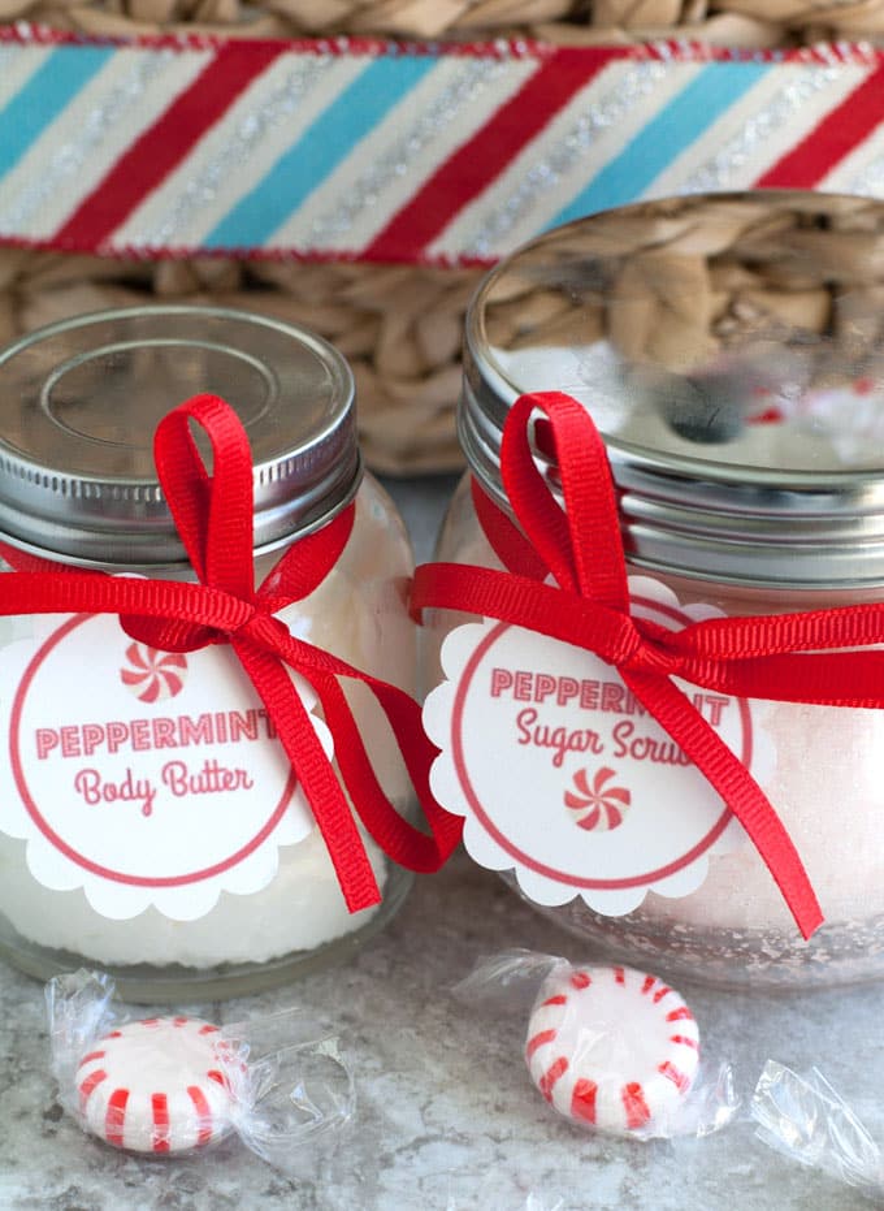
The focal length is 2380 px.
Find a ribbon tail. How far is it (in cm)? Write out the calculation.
Position in the image: (732, 791)
Endpoints: (623, 669), (820, 924)
Size in pixels = √((820 − 623)² + (924 − 669)²) = 322 px
Actual size ≈ 4.5 cm
Depth = focal length × actual size / size in pixels = 2380 × 4.5 / 322 = 33.3 cm
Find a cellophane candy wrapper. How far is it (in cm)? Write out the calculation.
Position in the image: (196, 1077)
Endpoints: (51, 1046), (352, 1111)
Size in pixels = √((352 − 51)² + (1111 − 1046)²) = 308 px
Actual size ≈ 4.4 cm
Depth = focal length × actual size / size in pixels = 2380 × 4.4 / 308 = 34.0 cm
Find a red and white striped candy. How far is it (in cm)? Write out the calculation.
Position in the image: (611, 1046)
Endpoints: (533, 1011), (690, 1084)
Size in pixels = √((690 − 533)² + (1084 − 1011)²) = 173 px
Actual size ≈ 2.5 cm
Depth = focal length × actual size / size in pixels = 2380 × 2.5 / 173 = 34.4 cm
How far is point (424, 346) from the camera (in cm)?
43.0
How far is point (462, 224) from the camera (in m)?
0.42
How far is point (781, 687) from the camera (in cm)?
32.4
